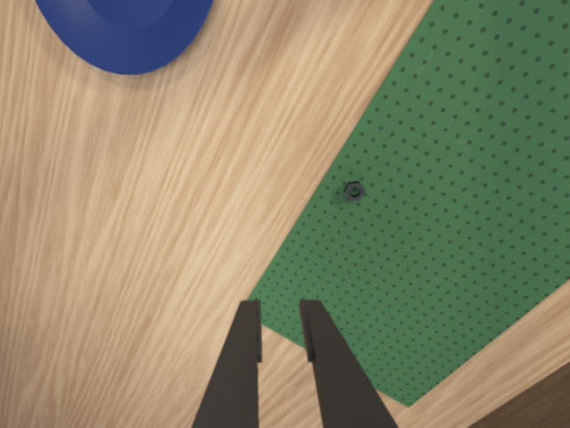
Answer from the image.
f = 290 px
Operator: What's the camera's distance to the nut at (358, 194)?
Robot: 33.4 cm
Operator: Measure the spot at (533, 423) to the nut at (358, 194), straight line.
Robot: 177.8 cm
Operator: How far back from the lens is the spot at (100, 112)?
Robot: 34.3 cm
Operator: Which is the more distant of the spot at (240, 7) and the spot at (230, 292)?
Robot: the spot at (230, 292)
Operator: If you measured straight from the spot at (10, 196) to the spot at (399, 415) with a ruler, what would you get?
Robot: 67.6 cm
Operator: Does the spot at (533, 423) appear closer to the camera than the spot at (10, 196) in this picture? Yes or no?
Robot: no
